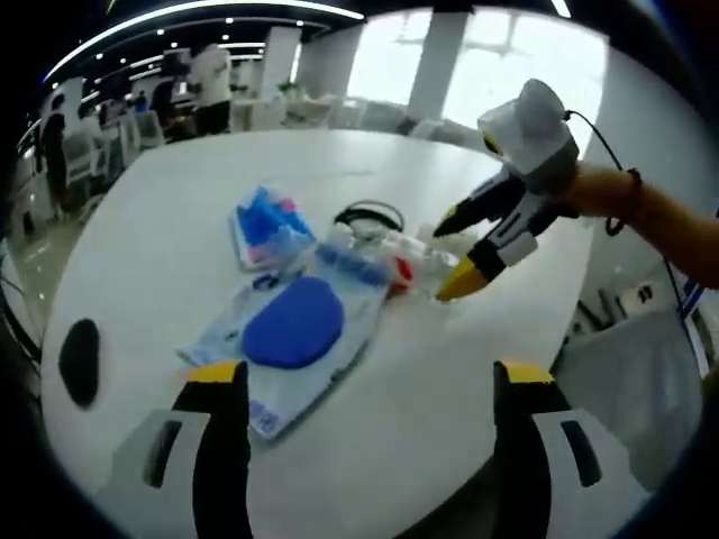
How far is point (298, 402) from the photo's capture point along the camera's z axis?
0.151 meters

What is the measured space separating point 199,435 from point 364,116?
2.608 m

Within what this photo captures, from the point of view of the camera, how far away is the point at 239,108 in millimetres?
2128

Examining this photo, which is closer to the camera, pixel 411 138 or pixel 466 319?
pixel 466 319

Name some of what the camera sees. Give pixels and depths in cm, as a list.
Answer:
- white table (449, 371): 20.8 cm

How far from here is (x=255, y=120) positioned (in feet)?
7.528

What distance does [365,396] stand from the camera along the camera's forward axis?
0.176 m

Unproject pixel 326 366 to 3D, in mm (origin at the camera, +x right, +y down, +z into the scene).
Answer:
(-35, 84, 181)

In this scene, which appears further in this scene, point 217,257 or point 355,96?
point 355,96

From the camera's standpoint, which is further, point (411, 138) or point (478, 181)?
point (411, 138)

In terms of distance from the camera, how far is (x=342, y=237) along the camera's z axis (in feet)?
0.924

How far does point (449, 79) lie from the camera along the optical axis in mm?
2097

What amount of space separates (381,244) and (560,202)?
0.186 meters

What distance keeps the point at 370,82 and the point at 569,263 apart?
4.048 metres

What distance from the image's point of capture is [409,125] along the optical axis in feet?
7.517

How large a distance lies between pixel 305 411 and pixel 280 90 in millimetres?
3629

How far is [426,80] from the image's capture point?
92.13 inches

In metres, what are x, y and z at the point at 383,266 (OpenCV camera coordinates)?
(0.016, 0.003, 0.263)
